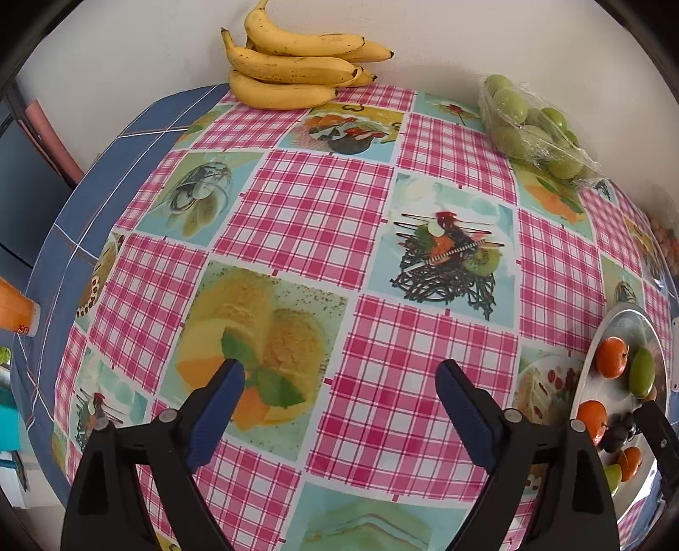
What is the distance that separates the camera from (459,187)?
206mm

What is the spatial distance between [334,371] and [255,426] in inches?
2.52

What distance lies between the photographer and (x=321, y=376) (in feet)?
0.517

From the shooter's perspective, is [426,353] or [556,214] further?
[556,214]

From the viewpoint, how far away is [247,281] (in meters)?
0.183

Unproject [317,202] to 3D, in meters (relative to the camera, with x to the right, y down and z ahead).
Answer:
(-0.018, -0.074, 0.206)

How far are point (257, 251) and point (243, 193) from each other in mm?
68

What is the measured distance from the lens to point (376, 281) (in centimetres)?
17.9

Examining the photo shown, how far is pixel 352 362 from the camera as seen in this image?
16.0 centimetres

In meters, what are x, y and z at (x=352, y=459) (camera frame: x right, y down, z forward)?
(0.009, 0.103, 0.136)

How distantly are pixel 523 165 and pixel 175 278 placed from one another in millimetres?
383

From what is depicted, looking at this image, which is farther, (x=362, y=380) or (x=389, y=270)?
(x=389, y=270)

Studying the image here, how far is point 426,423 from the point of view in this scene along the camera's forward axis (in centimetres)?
14.3

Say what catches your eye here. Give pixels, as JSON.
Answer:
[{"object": "bananas", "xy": [293, 64]}]

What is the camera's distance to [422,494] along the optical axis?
0.124 meters

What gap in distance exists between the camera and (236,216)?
0.208m

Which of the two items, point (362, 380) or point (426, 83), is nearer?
point (362, 380)

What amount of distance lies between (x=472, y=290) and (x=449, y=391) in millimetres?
108
